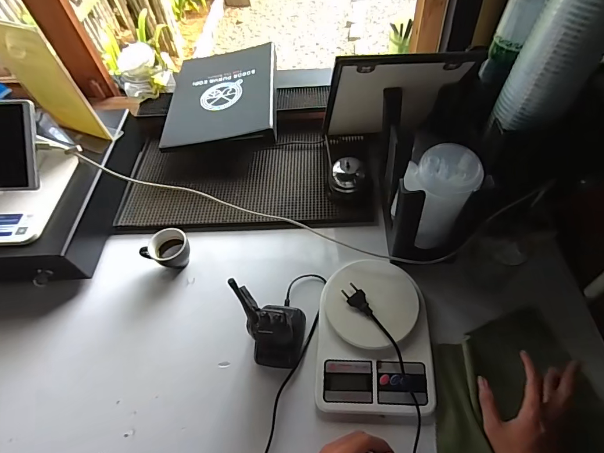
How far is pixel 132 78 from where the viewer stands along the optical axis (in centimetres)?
88.8

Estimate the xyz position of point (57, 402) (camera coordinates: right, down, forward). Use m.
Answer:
(-0.348, 0.251, 0.530)

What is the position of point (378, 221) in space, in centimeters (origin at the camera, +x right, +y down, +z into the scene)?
(14.7, -0.9, 66.4)

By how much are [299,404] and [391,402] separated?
0.129 meters

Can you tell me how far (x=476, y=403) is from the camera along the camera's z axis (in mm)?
464

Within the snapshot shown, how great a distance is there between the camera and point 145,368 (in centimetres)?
54.3

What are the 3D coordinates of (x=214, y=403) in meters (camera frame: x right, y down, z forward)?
(-0.124, 0.253, 0.512)

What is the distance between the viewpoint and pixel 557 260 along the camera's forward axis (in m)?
0.589

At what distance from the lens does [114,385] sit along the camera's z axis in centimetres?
53.7

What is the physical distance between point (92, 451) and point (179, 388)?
126 millimetres

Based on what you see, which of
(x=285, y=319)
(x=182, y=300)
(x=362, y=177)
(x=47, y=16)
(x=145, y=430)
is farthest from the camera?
(x=47, y=16)

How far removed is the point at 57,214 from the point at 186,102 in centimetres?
35.3

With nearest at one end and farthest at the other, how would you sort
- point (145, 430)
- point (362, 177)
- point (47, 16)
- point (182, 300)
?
point (145, 430), point (182, 300), point (362, 177), point (47, 16)

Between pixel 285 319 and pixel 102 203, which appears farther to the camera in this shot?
pixel 102 203

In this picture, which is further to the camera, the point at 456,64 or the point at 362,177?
the point at 362,177

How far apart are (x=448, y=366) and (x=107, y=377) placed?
1.643ft

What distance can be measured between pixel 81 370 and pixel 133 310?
0.106 m

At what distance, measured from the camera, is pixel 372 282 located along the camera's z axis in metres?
0.543

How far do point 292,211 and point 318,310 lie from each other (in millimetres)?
229

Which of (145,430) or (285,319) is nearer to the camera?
(285,319)

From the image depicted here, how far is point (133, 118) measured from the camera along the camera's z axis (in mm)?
825

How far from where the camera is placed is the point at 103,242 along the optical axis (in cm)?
68.2

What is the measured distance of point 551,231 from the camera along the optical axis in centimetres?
59.5
